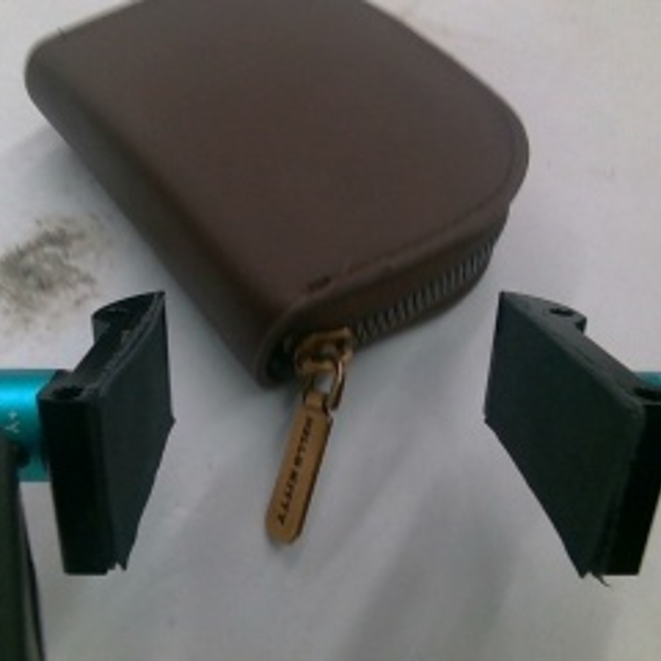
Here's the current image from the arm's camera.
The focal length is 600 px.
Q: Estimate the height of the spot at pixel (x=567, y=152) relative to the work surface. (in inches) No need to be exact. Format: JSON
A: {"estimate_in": 0}
